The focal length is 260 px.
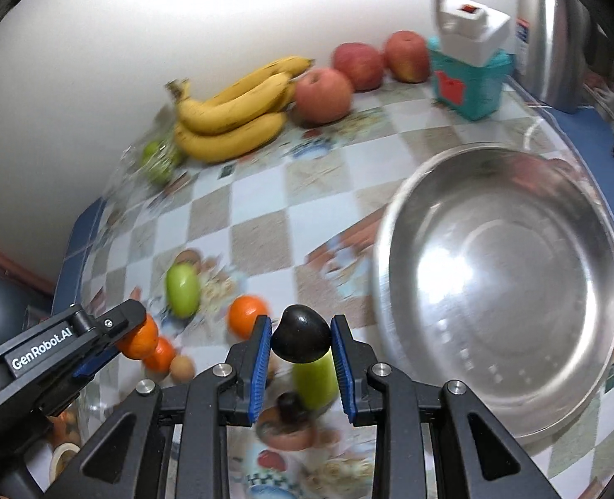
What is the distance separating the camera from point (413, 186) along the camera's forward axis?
179 mm

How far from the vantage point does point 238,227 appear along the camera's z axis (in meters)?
0.260

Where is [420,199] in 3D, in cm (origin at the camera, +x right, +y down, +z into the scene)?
(8.9, -4.0, 18.3)

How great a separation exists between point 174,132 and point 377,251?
0.335 metres

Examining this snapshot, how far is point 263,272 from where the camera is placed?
229 millimetres

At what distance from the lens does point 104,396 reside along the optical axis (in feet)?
0.769

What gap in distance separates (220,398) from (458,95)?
32.8 centimetres

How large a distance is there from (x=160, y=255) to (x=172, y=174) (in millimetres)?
149

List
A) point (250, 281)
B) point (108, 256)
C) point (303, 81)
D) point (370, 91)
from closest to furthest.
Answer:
point (250, 281)
point (303, 81)
point (370, 91)
point (108, 256)

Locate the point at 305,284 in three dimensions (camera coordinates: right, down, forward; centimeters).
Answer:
(-0.2, 3.0, 21.1)

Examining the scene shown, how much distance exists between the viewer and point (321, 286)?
0.675 ft

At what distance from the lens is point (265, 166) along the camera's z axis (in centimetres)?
28.5

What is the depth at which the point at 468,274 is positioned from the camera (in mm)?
168

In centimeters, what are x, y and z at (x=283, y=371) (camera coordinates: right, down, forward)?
(-1.9, 9.8, 18.6)

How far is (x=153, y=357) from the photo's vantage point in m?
0.198

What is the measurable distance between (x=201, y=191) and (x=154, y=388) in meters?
0.293

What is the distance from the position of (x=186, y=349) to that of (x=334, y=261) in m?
0.173

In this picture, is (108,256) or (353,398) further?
(108,256)

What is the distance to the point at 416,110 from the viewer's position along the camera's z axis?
9.97 inches

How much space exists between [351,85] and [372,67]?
1.58 inches

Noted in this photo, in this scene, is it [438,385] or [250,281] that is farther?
[250,281]

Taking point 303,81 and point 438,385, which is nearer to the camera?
point 438,385

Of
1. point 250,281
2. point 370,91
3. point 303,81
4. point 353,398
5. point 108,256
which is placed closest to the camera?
point 353,398
